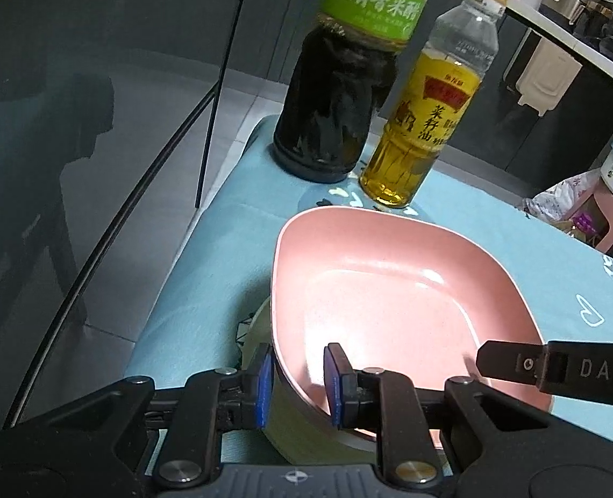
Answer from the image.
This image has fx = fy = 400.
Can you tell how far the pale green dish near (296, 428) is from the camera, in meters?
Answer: Roughly 0.13 m from the viewpoint.
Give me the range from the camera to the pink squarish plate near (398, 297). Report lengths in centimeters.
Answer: Depth: 20 cm.
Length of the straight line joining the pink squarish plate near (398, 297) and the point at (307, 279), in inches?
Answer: ~2 in
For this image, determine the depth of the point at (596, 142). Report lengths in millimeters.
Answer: Estimated at 1303 mm.
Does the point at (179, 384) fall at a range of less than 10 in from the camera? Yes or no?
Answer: Yes
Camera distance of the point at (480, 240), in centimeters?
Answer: Close to 36 cm.
